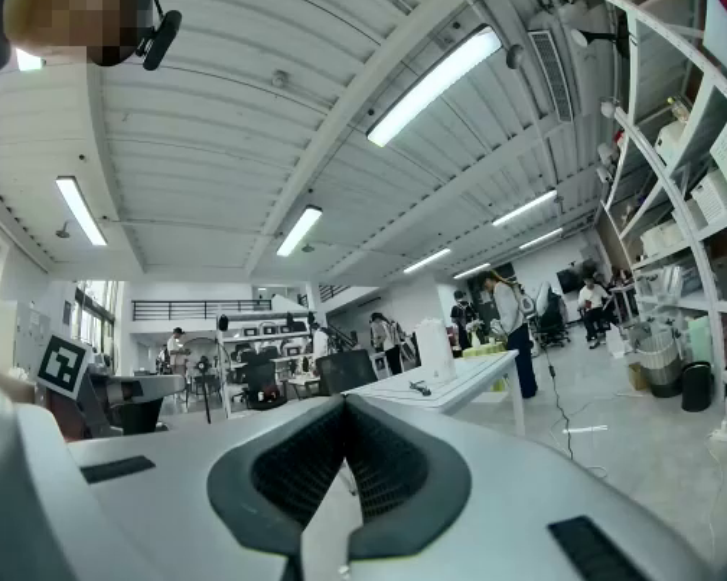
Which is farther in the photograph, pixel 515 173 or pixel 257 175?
pixel 515 173

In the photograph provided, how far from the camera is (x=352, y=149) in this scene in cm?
210.4

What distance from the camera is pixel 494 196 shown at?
3.450m

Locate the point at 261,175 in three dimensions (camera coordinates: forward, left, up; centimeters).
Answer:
(211.1, 112.3, 130.5)

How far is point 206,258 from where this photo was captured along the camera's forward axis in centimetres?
339.5

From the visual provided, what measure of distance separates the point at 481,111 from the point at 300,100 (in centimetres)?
185.4

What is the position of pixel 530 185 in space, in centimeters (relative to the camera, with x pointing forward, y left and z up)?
(319.0, -300.3, 184.8)

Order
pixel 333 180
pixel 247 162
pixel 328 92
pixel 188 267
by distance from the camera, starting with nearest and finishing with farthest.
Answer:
pixel 328 92, pixel 247 162, pixel 333 180, pixel 188 267

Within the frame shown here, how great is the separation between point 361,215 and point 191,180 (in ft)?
7.951

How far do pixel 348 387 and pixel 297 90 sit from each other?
8.189 feet

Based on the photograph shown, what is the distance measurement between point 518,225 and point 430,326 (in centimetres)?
518.9

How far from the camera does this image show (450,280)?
5.586 meters

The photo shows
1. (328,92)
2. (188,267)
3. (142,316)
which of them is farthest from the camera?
(142,316)

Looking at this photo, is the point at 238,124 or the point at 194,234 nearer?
the point at 238,124

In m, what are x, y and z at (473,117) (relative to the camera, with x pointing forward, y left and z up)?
(1.879, -1.236, 1.862)

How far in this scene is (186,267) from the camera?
3434 millimetres

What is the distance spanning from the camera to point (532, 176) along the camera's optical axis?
2967 mm

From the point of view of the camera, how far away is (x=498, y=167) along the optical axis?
2.422 metres

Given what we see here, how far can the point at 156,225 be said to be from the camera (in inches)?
86.48

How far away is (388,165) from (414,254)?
3155mm

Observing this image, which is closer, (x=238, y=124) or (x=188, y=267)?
(x=238, y=124)

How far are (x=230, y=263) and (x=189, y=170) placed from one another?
7.691 feet

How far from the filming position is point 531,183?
3.151 m
